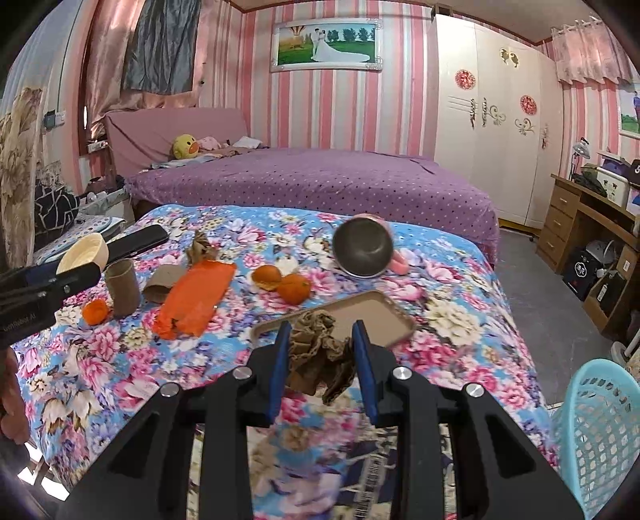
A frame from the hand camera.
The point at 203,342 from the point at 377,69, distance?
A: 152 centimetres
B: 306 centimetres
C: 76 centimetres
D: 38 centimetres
B: 306 centimetres
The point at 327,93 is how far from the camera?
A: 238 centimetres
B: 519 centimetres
A: 238 centimetres
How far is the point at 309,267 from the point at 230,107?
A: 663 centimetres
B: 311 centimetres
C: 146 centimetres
B: 311 centimetres
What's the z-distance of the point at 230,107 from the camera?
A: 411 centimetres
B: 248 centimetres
B: 248 centimetres
